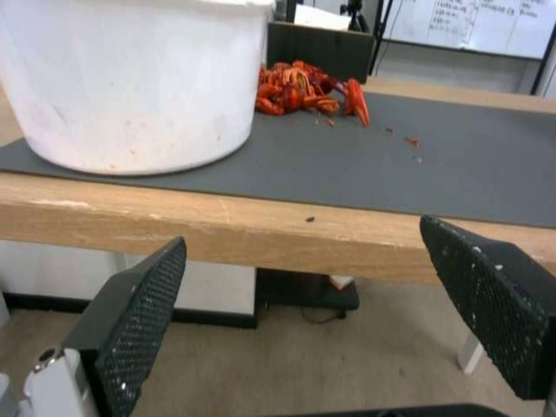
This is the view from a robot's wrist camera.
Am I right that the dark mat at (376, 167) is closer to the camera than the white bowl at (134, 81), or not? No
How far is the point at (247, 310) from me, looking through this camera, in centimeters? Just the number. 105.4
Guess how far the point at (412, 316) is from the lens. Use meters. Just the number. 1.216
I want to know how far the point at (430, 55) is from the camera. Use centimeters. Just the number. 254.0
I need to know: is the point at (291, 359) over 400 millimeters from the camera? Yes
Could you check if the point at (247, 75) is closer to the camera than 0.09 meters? No
